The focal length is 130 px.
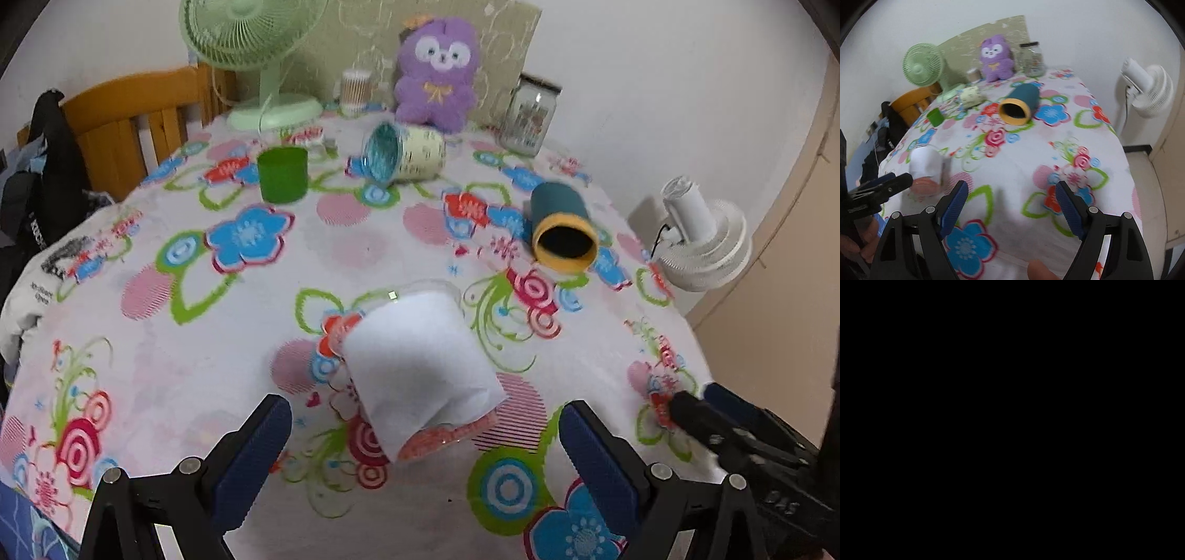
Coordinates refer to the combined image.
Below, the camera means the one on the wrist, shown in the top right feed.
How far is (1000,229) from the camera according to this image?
0.480ft

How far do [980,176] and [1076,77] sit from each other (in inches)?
17.94

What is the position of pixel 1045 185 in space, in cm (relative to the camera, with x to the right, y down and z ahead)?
(4.7, 5.2, 17.4)

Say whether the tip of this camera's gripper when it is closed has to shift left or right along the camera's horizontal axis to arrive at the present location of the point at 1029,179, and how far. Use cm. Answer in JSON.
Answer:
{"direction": "right", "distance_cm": 2.4}

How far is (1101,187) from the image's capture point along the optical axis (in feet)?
0.476

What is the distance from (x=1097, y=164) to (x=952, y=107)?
0.486 m

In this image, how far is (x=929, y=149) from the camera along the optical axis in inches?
8.24

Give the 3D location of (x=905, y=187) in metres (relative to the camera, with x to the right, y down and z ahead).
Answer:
(-0.131, 0.049, 0.119)

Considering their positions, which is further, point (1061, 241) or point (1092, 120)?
point (1092, 120)

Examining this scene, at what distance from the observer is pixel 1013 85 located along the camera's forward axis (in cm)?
44.3

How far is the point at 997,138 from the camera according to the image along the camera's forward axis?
26.5cm

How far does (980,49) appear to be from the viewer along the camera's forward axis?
505 mm

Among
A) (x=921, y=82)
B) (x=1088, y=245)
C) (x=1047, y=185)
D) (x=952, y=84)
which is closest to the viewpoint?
(x=1088, y=245)

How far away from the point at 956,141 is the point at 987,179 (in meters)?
0.145

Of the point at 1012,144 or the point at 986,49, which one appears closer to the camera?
the point at 1012,144

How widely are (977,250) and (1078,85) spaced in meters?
0.473

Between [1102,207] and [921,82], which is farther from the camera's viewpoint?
[921,82]

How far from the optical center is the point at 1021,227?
5.63 inches

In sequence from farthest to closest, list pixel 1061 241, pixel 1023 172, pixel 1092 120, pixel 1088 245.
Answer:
pixel 1092 120 → pixel 1023 172 → pixel 1061 241 → pixel 1088 245

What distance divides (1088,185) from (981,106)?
352mm

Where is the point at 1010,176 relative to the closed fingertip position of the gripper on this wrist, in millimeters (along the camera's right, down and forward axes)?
(-3, 8, 68)

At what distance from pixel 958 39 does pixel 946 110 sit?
40.1 centimetres

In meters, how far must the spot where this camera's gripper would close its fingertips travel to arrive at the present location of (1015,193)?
0.056

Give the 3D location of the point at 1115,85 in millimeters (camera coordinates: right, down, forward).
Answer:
(566, -340, 502)

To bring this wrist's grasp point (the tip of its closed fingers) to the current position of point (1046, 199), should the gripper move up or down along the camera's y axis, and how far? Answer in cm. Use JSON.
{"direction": "down", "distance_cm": 3.1}

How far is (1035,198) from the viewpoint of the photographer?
0.165m

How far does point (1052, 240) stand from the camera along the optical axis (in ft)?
0.400
